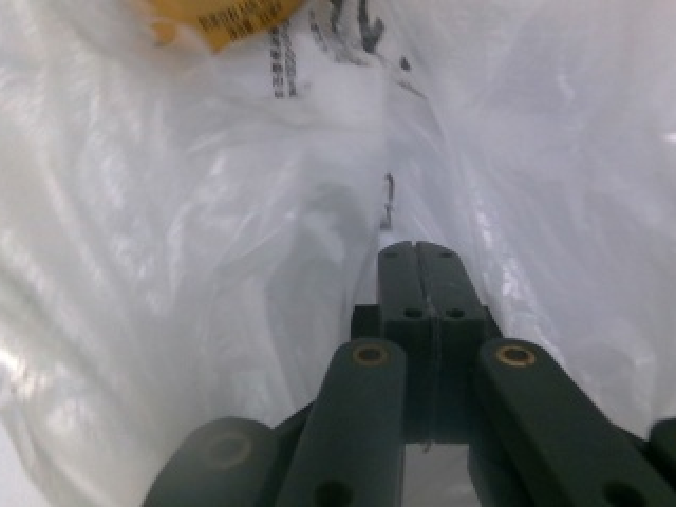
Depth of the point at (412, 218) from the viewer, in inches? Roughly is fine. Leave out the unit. 6
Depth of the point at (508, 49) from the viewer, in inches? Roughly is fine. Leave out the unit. 6
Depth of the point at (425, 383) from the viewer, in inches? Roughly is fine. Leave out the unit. 3
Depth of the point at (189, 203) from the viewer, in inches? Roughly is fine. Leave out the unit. 6
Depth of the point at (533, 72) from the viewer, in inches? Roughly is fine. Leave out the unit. 6
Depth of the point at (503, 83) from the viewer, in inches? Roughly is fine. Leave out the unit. 6
